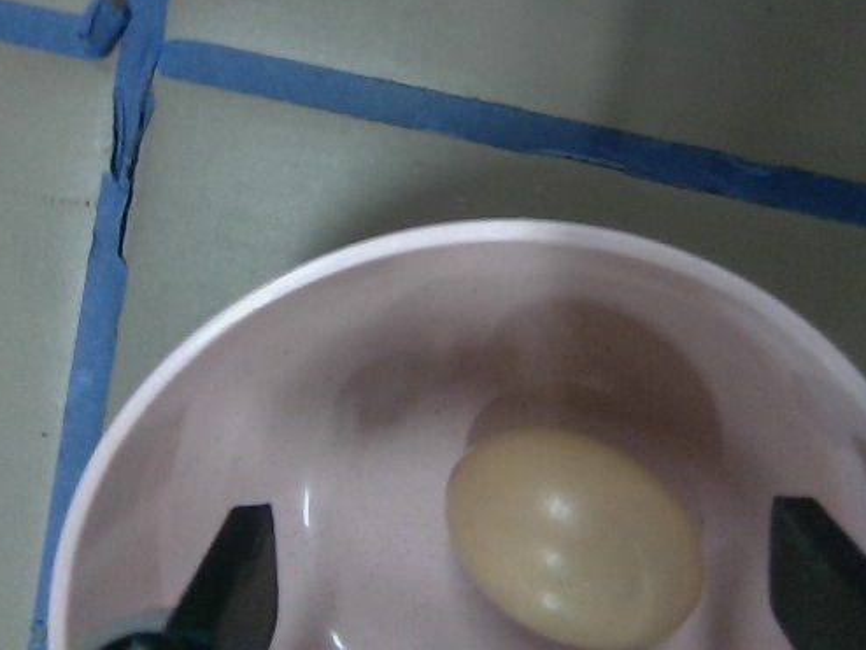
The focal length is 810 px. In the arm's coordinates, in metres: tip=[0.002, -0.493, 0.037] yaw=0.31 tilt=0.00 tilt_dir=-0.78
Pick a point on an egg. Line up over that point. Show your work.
Egg: pixel (574, 535)
Where the gripper would land: (512, 498)
Gap right in the picture ≈ 0.012 m
Gap up in the picture ≈ -0.007 m
Picture right, in the arm's axes = (cos(yaw), sin(yaw)) = (cos(0.31), sin(0.31)) = (0.952, 0.305)
Picture up, in the arm's axes = (-sin(yaw), cos(yaw)) = (-0.305, 0.952)
Move = gap right × picture right + gap up × picture up = 0.012 × (0.952, 0.305) + (-0.007) × (-0.305, 0.952) = (0.014, -0.003) m
New position = tip + move = (0.002, -0.493) + (0.014, -0.003) = (0.016, -0.496) m
Distance to move = √(0.014² + (-0.003)²) = 0.014 m
Already lined up (within 0.02 m)? 0.014 < 0.02, so yes
